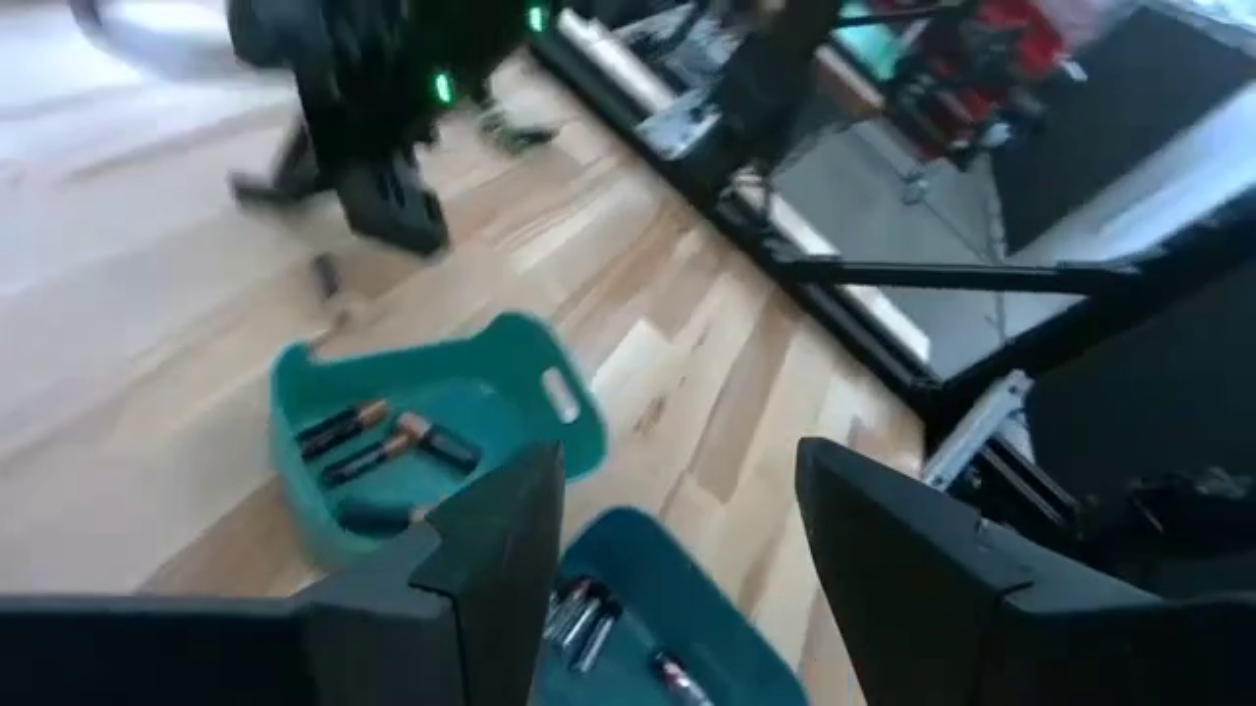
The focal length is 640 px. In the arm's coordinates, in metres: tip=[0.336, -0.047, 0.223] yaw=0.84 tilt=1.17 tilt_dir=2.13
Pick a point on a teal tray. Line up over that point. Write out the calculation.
Teal tray: at (491, 383)
Spot straight below the gripper: below the picture
Gap right in the picture ≈ 0.029 m
Gap up in the picture ≈ 0.186 m
Picture right, in the arm's axes = (cos(yaw), sin(yaw)) = (cos(0.84), sin(0.84)) = (0.667, 0.745)
Picture up, in the arm's axes = (-sin(yaw), cos(yaw)) = (-0.745, 0.667)
Move = gap right × picture right + gap up × picture up = 0.029 × (0.667, 0.745) + 0.186 × (-0.745, 0.667) = (-0.119, 0.146) m
New position = tip + move = (0.336, -0.047) + (-0.119, 0.146) = (0.217, 0.099) m
Distance to move = √((-0.119)² + 0.146²) = 0.188 m
Lined up before moving (within 0.02 m)? 0.188 ≥ 0.02, so no
